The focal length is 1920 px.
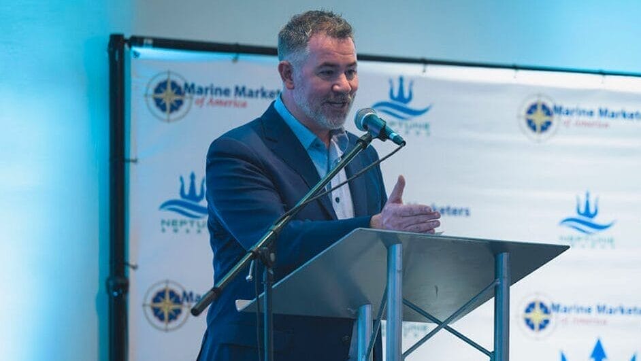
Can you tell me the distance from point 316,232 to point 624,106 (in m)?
5.92

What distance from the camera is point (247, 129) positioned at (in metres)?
6.06

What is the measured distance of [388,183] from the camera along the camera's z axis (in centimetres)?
1002

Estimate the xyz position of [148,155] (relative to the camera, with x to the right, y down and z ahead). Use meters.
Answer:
(-0.85, -0.12, 9.43)

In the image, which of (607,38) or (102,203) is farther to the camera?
(607,38)

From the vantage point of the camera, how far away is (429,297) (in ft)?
17.1

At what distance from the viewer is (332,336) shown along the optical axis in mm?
5559

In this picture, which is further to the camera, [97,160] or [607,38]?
[607,38]

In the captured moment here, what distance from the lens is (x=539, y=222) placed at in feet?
34.1

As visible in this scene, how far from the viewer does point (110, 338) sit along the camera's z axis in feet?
30.2

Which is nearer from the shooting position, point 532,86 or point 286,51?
point 286,51

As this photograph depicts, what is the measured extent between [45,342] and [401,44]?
111 inches

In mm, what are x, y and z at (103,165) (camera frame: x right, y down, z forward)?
(-1070, -74, 9448)

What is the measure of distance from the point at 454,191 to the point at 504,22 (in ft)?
4.17

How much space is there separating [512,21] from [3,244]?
11.6 ft

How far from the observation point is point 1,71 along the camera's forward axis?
9.14 m

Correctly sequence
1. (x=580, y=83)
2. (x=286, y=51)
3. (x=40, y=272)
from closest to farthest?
1. (x=286, y=51)
2. (x=40, y=272)
3. (x=580, y=83)

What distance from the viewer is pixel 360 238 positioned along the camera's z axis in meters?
4.42

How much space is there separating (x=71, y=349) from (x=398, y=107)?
88.3 inches

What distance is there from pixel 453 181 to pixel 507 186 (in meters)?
0.34

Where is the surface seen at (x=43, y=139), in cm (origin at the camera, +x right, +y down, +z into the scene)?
(-133, -20, 924)

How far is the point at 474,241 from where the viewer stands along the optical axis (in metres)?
4.58

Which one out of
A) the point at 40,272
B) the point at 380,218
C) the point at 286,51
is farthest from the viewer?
the point at 40,272
